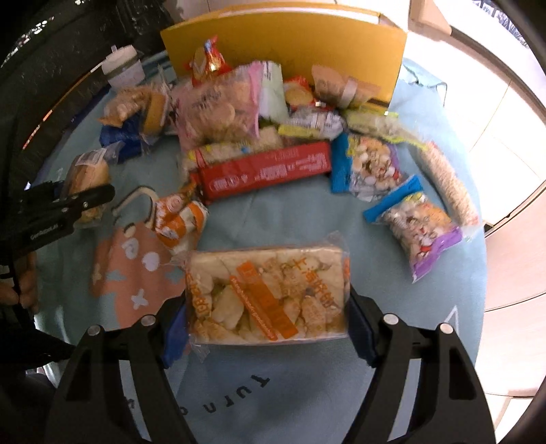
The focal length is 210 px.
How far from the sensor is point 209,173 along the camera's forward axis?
0.543 feet

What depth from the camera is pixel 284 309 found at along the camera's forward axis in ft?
0.29

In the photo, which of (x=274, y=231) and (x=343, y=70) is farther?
(x=343, y=70)

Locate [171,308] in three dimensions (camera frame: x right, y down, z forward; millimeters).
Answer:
(-45, 39, 82)

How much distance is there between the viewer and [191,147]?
0.18 meters

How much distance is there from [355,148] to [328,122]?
35 millimetres

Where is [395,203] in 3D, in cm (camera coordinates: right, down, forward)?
(10.0, -1.7, 14.7)

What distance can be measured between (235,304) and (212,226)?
9.0cm

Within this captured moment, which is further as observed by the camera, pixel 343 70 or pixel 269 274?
pixel 343 70

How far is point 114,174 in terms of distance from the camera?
212 millimetres

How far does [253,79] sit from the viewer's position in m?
0.15

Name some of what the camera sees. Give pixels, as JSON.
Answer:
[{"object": "round desk", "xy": [449, 299]}]

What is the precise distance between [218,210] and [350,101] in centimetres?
16.6

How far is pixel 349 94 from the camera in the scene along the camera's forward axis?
0.531 feet

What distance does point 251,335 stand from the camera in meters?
0.09

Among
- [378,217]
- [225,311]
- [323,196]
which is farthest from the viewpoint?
[323,196]

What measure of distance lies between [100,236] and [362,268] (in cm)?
25.5

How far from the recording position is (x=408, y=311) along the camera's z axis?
119mm
